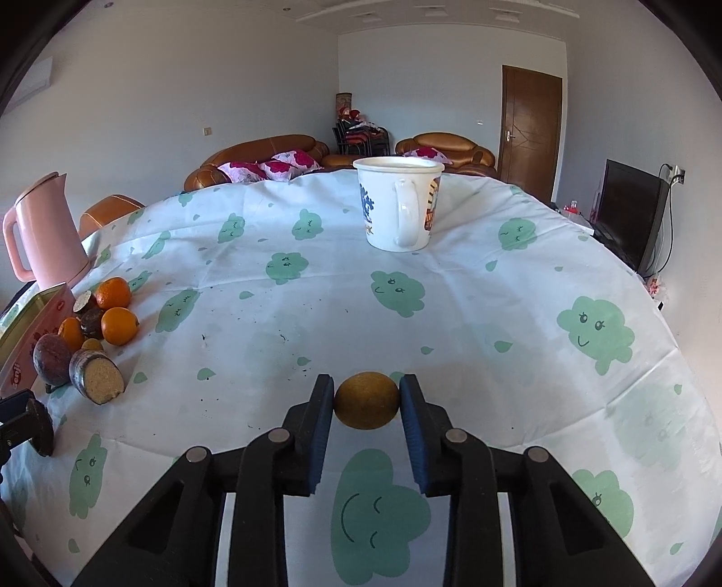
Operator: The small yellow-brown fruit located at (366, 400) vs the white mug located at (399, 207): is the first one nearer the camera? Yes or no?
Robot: yes
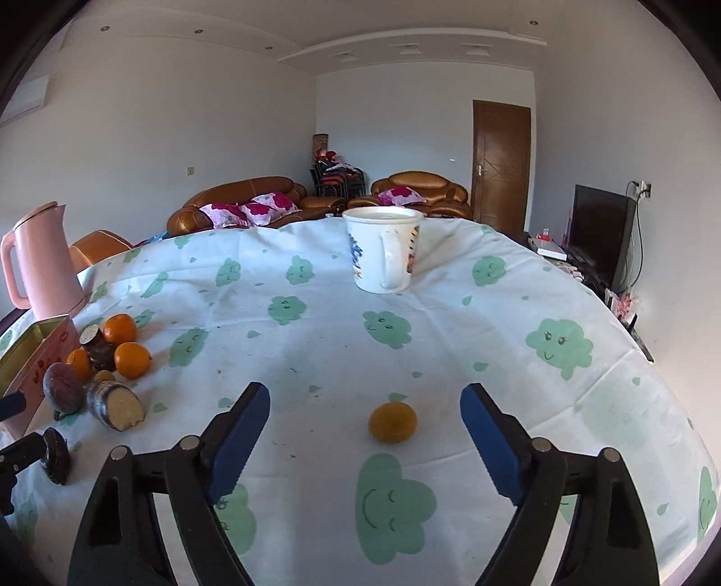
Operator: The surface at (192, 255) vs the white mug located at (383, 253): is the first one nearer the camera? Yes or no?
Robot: no
